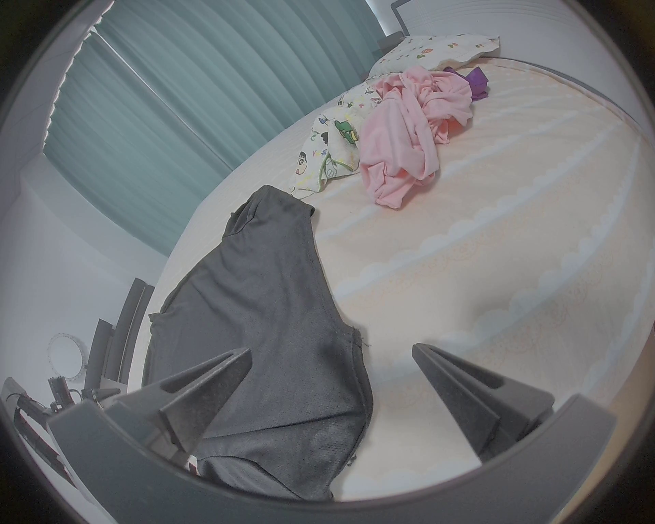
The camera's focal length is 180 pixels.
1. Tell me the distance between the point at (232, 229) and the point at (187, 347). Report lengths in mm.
~250 millimeters.
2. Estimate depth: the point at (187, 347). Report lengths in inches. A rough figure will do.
~10 inches.
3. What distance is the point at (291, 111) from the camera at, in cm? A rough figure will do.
~112 centimeters.
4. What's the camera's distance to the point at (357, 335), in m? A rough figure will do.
~0.13 meters.
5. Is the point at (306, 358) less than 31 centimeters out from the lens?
Yep.
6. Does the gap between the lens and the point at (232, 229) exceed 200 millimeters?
Yep.
